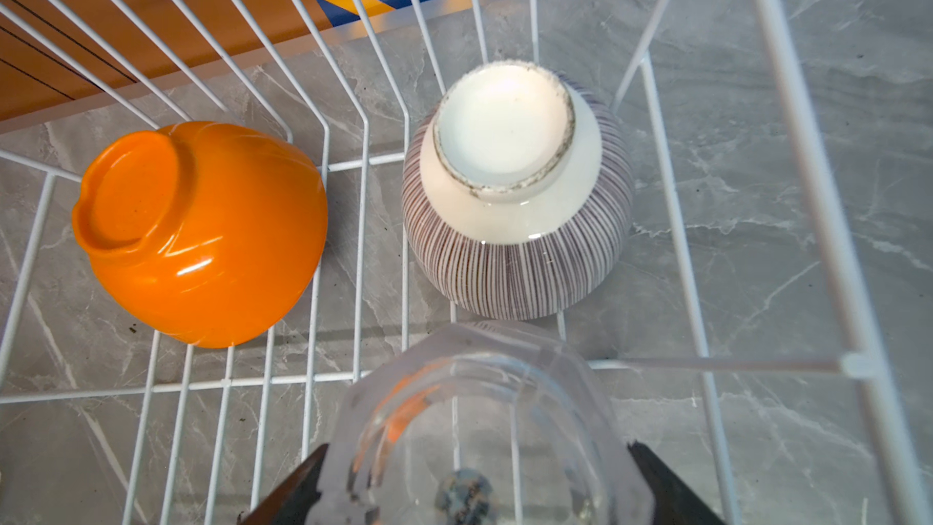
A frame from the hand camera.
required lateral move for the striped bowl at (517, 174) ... Right
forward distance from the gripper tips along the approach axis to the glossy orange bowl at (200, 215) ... 3.2 inches
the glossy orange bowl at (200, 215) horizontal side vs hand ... Left
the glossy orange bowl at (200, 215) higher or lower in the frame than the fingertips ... Higher
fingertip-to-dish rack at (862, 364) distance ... 3.3 inches
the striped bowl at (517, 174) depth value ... 4.5 inches
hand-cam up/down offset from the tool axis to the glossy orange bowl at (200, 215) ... Up 1.5 inches
